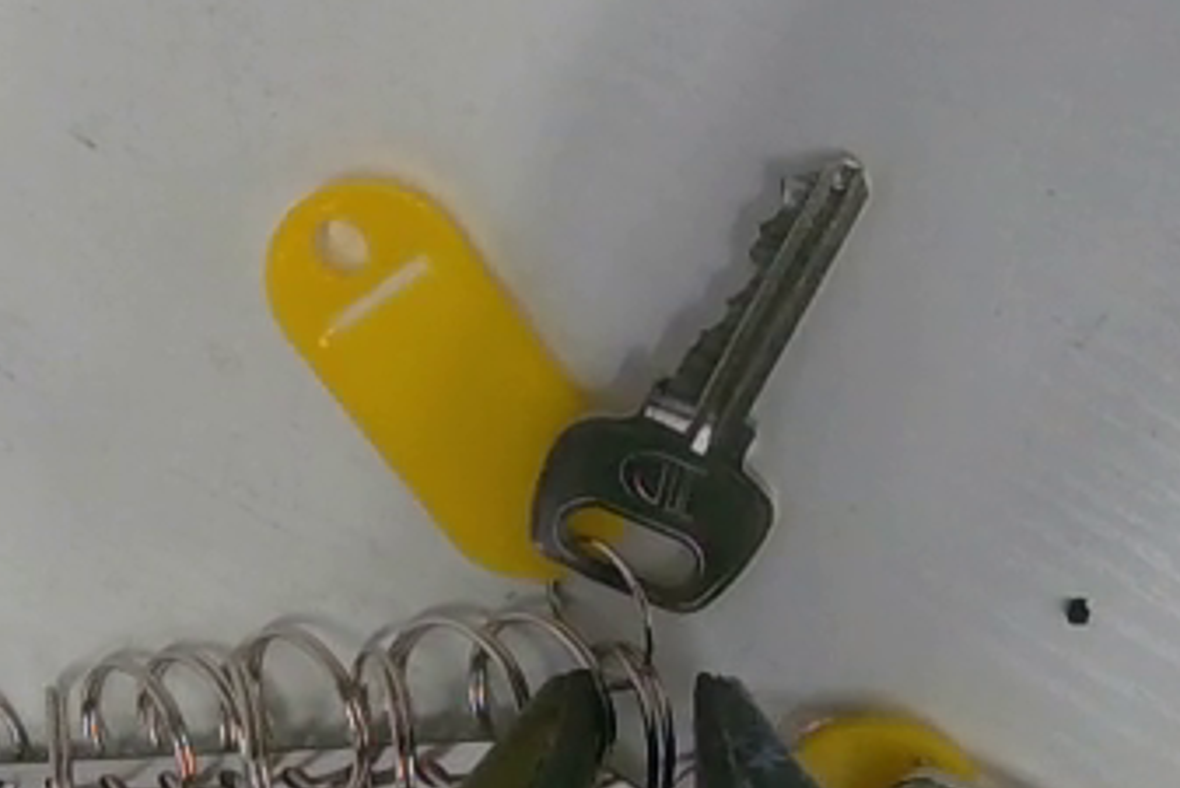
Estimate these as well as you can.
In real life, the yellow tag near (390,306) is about 3.6cm long.
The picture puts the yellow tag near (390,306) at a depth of 13.6cm.
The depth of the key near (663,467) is 13.4cm.
